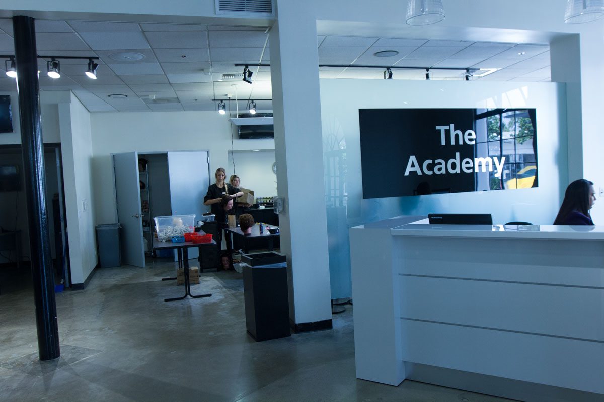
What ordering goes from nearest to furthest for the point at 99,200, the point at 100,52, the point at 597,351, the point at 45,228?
the point at 597,351 < the point at 45,228 < the point at 100,52 < the point at 99,200

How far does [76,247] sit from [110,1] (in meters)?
4.32

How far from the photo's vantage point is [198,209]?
30.5 ft

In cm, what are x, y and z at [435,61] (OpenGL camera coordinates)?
(212, 221, -688)

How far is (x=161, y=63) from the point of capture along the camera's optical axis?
585cm

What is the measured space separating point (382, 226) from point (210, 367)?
72.9 inches

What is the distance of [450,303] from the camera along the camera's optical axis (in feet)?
9.78

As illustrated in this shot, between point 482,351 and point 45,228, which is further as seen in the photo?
point 45,228

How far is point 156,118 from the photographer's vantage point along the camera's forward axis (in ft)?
30.7

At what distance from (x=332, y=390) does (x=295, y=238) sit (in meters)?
1.60

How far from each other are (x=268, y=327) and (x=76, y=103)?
5695mm

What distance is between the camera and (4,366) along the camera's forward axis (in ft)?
12.7

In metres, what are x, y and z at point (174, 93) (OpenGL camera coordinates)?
(-2.26, 1.92, -7.74)

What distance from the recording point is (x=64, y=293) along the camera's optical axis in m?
6.65

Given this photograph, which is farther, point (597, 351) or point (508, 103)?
point (508, 103)

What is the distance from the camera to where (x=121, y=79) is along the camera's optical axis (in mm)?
6570

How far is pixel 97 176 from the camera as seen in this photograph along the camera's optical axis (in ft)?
29.5

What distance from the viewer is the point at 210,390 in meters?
3.17

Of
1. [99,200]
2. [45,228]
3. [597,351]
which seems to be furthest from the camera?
[99,200]

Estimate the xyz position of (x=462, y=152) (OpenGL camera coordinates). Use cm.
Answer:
(201, 61, -543)

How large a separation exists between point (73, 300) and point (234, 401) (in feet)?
13.8

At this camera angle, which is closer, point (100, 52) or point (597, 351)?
point (597, 351)

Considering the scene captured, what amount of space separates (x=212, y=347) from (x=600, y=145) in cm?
540
